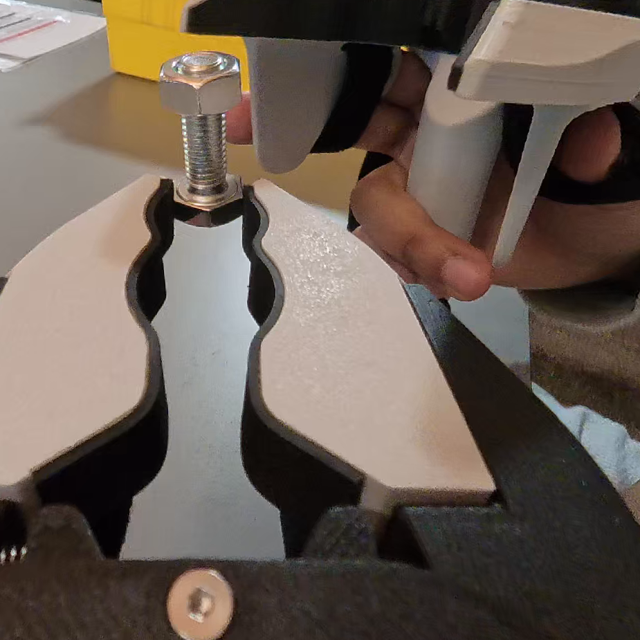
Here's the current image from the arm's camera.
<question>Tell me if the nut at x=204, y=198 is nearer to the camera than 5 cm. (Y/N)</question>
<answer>N</answer>
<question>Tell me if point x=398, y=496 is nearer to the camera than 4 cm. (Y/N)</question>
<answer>N</answer>
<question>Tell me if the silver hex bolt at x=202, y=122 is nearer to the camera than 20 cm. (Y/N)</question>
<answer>Y</answer>
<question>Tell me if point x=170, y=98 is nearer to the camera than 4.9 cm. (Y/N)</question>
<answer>N</answer>
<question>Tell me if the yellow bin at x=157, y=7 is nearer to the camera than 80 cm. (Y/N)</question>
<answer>Y</answer>
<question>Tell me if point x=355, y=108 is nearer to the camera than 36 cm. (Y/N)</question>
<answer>Y</answer>
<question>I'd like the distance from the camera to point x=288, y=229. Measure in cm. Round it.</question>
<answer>11 cm</answer>
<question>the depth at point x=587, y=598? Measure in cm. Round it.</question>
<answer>7 cm</answer>
